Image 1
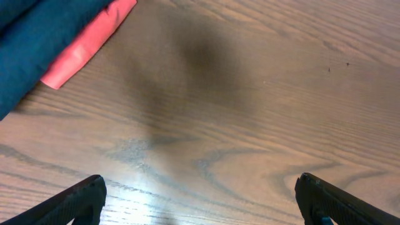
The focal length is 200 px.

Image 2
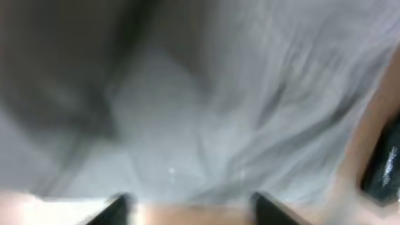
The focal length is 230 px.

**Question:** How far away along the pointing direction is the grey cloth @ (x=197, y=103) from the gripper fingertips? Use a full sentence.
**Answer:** Ignoring sideways offset, the grey cloth @ (x=197, y=103) is ahead of the fingertips along the gripper's axis by 110mm.

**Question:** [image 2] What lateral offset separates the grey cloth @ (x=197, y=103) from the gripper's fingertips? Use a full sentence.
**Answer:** Relative to the jaws, the side-to-side position of the grey cloth @ (x=197, y=103) is 5mm right.

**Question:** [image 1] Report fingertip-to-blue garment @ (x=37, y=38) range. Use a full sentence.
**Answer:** The blue garment @ (x=37, y=38) sits 218mm from the gripper's fingertips.

